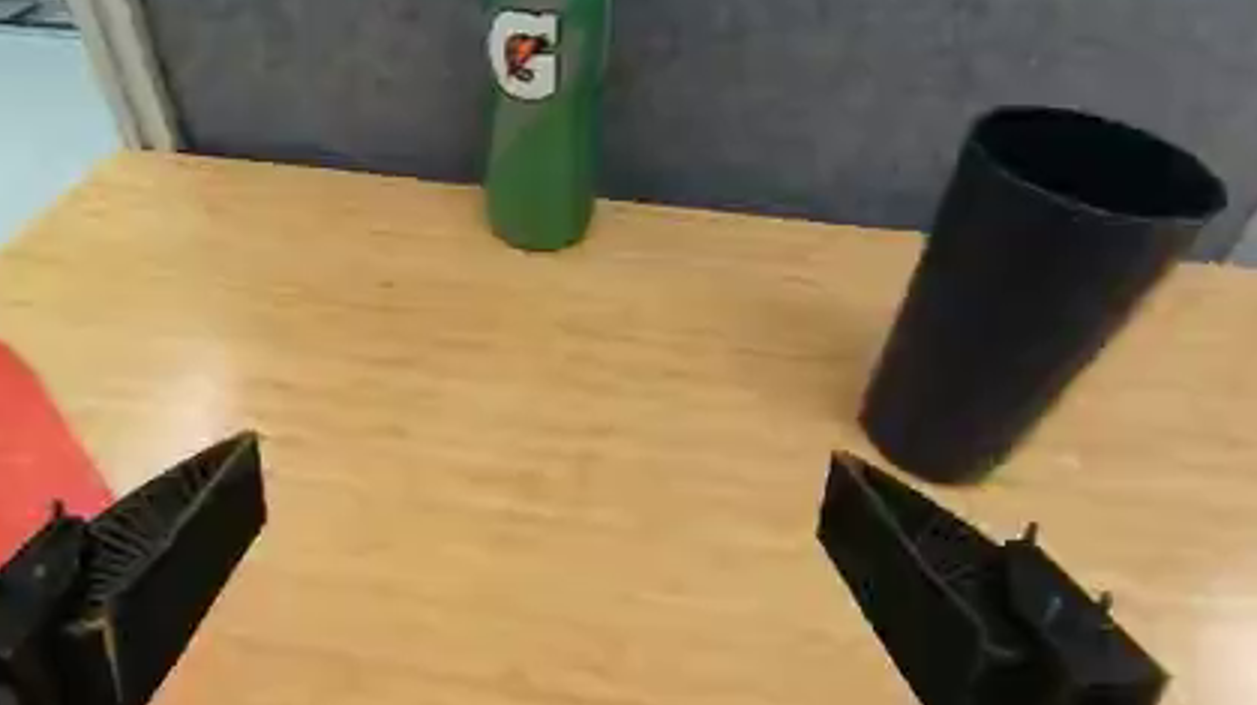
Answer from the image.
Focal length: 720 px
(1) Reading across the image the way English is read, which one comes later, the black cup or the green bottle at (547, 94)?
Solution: The black cup
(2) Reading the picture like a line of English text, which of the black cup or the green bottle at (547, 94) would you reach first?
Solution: The green bottle
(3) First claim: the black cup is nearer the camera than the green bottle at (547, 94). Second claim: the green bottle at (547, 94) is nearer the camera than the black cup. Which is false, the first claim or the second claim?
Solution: The second claim
